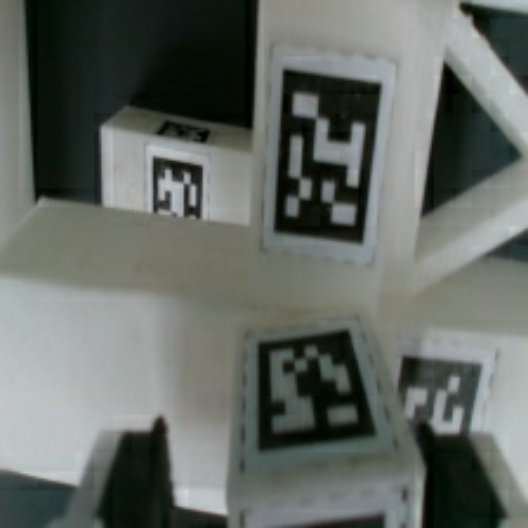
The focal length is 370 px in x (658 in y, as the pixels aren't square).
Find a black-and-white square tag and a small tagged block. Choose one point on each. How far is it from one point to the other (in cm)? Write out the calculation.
Black-and-white square tag: at (328, 111), depth: about 7.8 cm
Small tagged block: at (321, 437), depth: about 6.5 cm
Gap across the image: about 3.5 cm
Depth gap = 7.8 - 6.5 = 1.3 cm
Distance = sqrt(gap across the image^2 + depth gap^2) = sqrt(3.5^2 + 1.3^2) = 3.7 cm
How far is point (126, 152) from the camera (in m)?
0.152
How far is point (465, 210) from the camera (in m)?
0.100
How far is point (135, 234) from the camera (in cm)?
10.2
